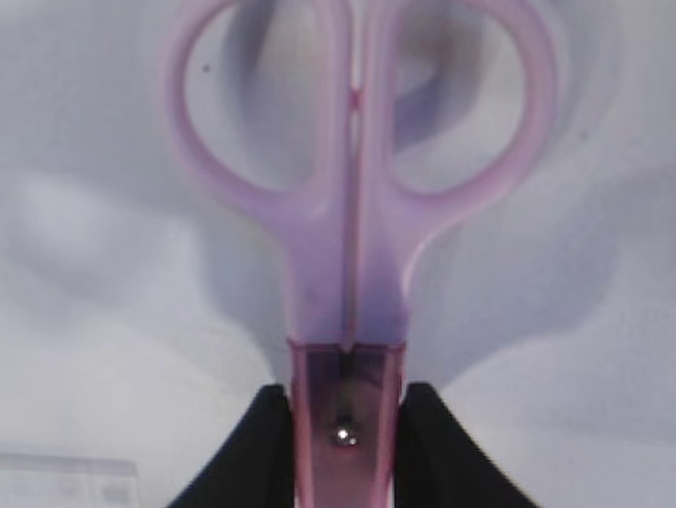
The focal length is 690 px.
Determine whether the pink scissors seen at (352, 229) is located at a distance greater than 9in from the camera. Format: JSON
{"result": false}
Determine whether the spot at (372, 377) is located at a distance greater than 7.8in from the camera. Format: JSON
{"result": false}
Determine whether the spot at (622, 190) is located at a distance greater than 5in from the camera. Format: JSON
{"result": false}
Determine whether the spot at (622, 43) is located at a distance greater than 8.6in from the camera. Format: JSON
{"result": false}
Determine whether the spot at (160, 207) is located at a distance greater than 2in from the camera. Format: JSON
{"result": true}
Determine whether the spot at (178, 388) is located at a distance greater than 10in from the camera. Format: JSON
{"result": false}
